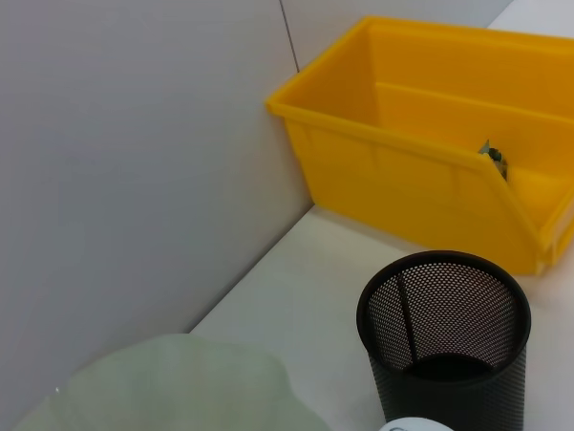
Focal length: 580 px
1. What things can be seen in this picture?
Yellow bin, black mesh cup, small dark greenish object, pale green curved shape, white round object, grey panel
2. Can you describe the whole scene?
A yellow open-fronted plastic bin and a black mesh cup stand on a white surface beside a plain grey panel. A small dark greenish object sits inside the yellow bin. A pale green shape with a curved edge and part of a small white round object show along the bottom of the view.
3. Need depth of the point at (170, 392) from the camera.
That's 40.9cm.
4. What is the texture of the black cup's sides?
Its sides are a fine mesh with many tiny holes.
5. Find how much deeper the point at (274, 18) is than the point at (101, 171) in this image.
Around 6.9cm deeper.
